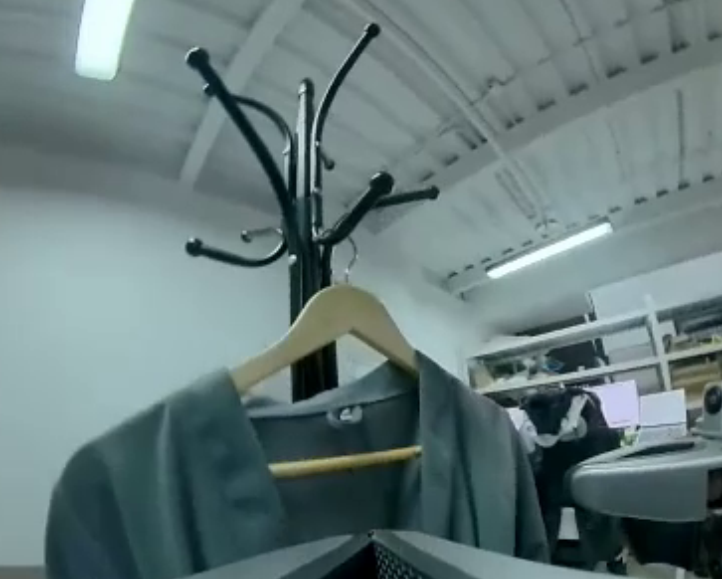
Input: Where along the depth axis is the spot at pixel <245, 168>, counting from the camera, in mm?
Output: Depth: 1910 millimeters.
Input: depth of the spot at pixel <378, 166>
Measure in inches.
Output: Depth: 80.4 inches.
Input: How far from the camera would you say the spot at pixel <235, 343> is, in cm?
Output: It's about 158.3 centimeters away.
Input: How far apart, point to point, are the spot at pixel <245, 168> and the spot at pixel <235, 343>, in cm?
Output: Roughly 113.3 centimeters in a straight line.
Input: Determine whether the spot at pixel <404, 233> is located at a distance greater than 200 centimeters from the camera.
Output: yes
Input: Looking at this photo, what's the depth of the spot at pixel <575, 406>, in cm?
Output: Its depth is about 98.9 centimeters.
